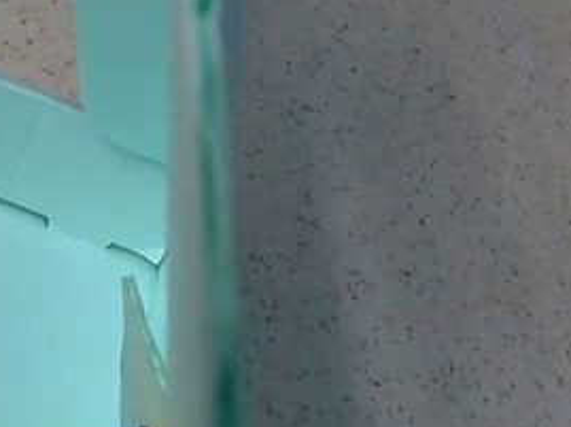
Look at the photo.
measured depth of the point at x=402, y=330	29.6 cm
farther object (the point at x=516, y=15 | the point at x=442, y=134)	The point at x=516, y=15
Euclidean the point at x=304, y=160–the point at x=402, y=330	7.1 cm
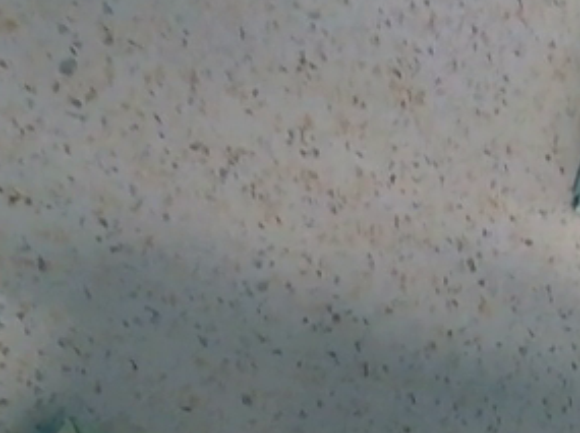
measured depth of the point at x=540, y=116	30.9 cm
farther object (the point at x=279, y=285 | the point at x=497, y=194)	The point at x=497, y=194
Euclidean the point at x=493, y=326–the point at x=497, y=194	4.7 cm
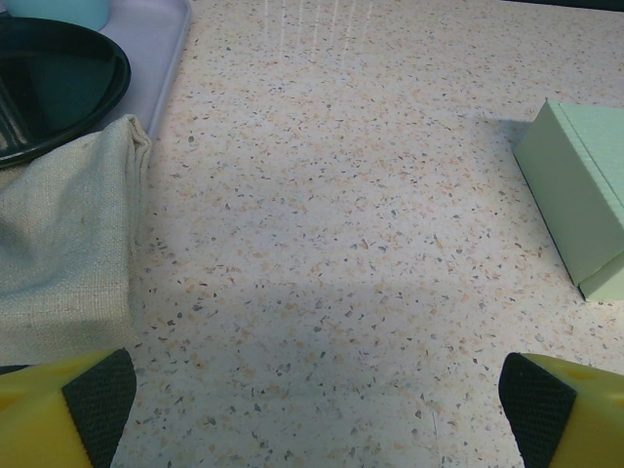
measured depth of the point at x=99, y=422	8.0 cm
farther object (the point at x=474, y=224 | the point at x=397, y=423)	The point at x=474, y=224
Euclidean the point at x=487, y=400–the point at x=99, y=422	14.3 cm
